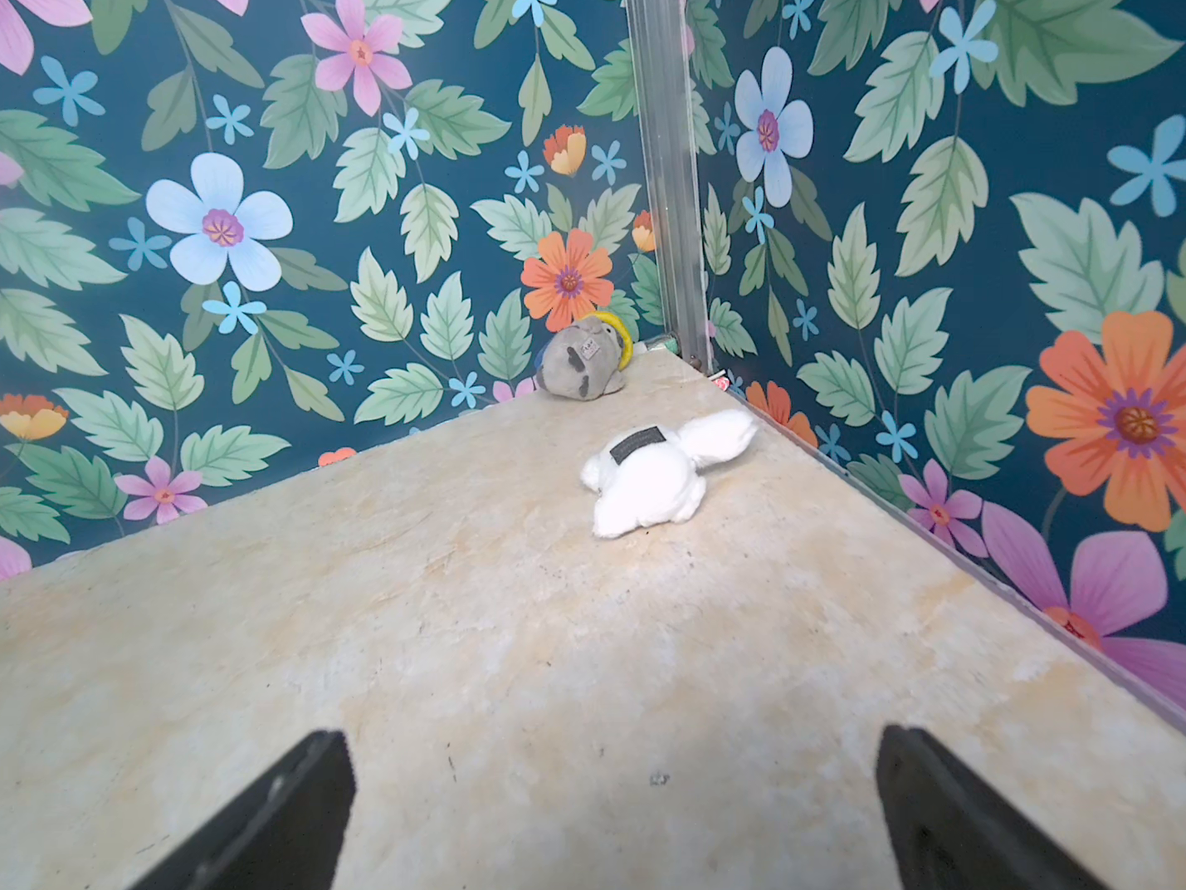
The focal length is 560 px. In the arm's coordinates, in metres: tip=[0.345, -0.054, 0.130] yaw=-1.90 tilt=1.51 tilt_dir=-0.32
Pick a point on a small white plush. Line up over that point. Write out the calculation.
Small white plush: at (660, 472)
Where the gripper would land: below the image
Gap right in the image ≈ 0.018 m
Gap up in the image ≈ 0.215 m
Image right, in the arm's axes = (cos(yaw), sin(yaw)) = (cos(-1.90), sin(-1.90)) = (-0.323, -0.946)
Image up, in the arm's axes = (-sin(yaw), cos(yaw)) = (0.946, -0.323)
Move = gap right × image right + gap up × image up = 0.018 × (-0.323, -0.946) + 0.215 × (0.946, -0.323) = (0.198, -0.086) m
Target = tip + move = (0.345, -0.054) + (0.198, -0.086) = (0.543, -0.140) m
Distance to move = √(0.198² + (-0.086)²) = 0.216 m
Lined up to begin with (within 0.02 m)? 0.216 ≥ 0.02, so no
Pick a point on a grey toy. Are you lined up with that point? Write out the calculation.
Grey toy: at (585, 356)
Where the gripper would land: below the image
Gap right in the image ≈ -0.027 m
Gap up in the image ≈ 0.372 m
Image right, in the arm's axes = (cos(yaw), sin(yaw)) = (cos(-1.90), sin(-1.90)) = (-0.323, -0.946)
Image up, in the arm's axes = (-sin(yaw), cos(yaw)) = (0.946, -0.323)
Move = gap right × image right + gap up × image up = -0.027 × (-0.323, -0.946) + 0.372 × (0.946, -0.323) = (0.361, -0.095) m
Target = tip + move = (0.345, -0.054) + (0.361, -0.095) = (0.706, -0.149) m
Distance to move = √(0.361² + (-0.095)²) = 0.373 m
Lined up (within 0.02 m)? 0.373 ≥ 0.02, so no
